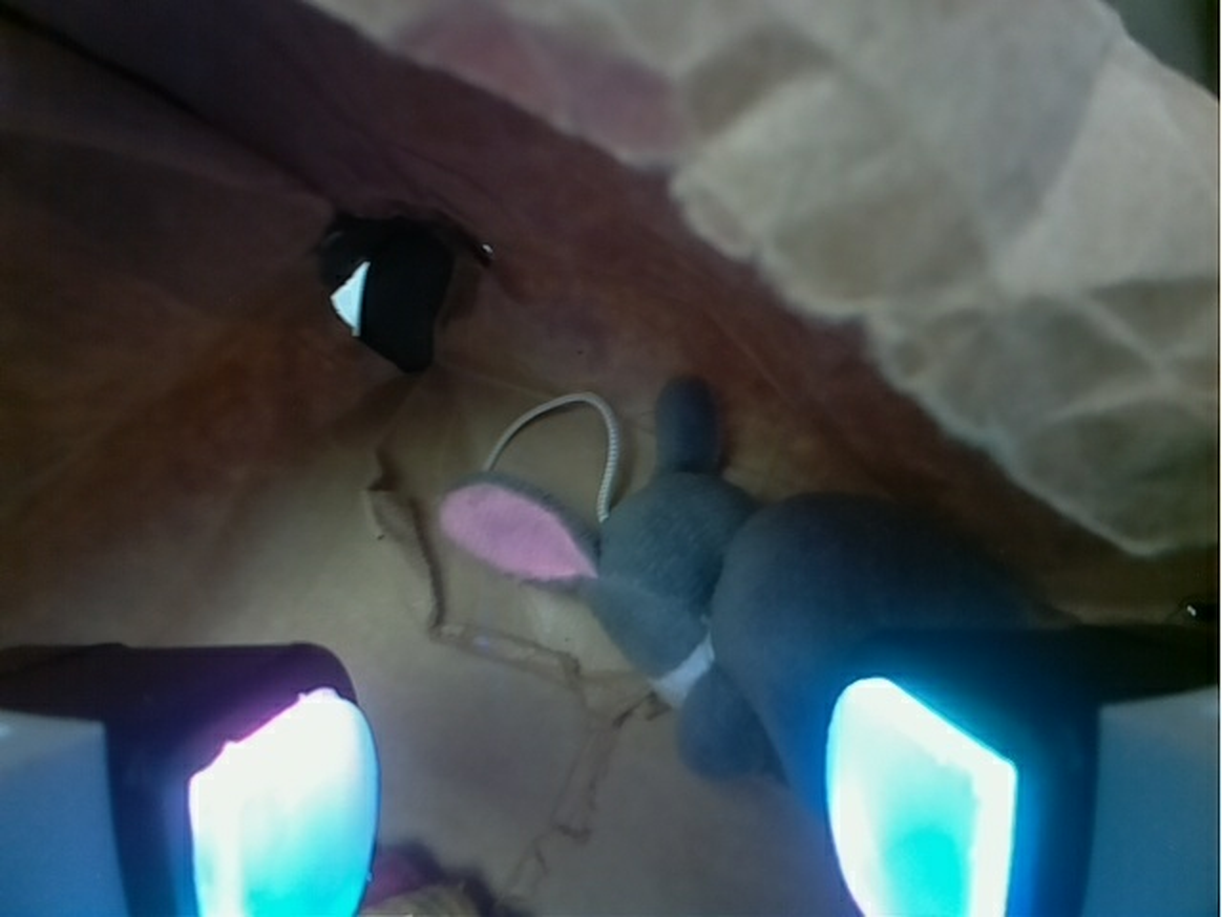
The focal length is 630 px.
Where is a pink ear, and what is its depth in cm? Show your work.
Position in the image: (499, 524)
Endpoints: (445, 497), (597, 573)
Size in pixels = √((597 − 445)² + (573 − 497)²) = 170 px
Physical size ≈ 2.7 cm
Distance = focal length × physical size / size in pixels = 630 × 2.7 / 170 = 10.0 cm
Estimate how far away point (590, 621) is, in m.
0.120
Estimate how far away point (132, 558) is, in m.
0.110
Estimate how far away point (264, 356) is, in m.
0.119
